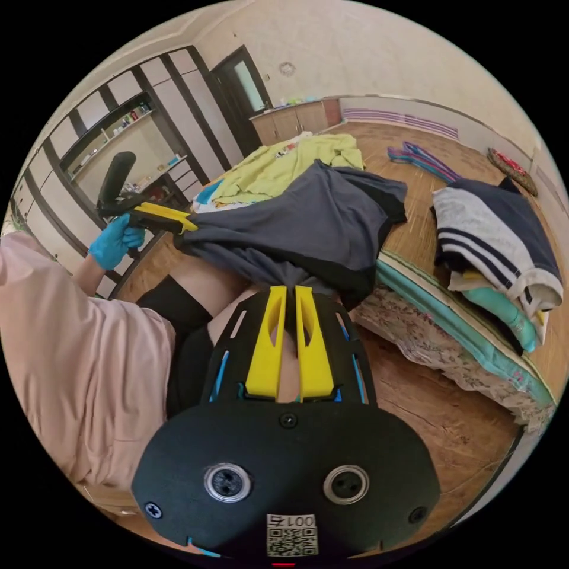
> Taking depth into account, what's the distance between point [163, 236] and point [204, 287] in mm?
2959
> Next, the distance between point [207, 175] and point [431, 291]. (in mm)
3396
> What's the 3D distance point [225, 385] to point [146, 304] in mm?
338
> I need to know if point [225, 385] is closer than 30 mm to the camera.
No
> Tell me the depth offset from point [146, 304] to point [163, 236]. (in mm)
2053
